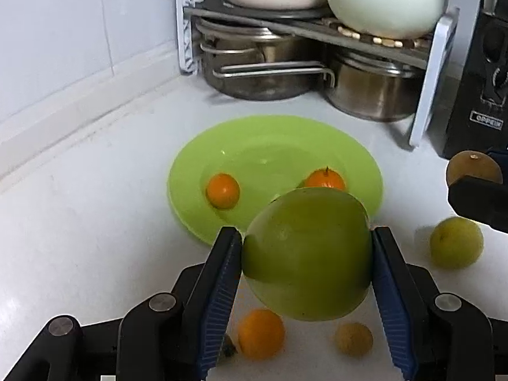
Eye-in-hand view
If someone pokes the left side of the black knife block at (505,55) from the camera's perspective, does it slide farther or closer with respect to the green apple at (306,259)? Farther.
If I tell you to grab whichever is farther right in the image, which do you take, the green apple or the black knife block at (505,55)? The black knife block.
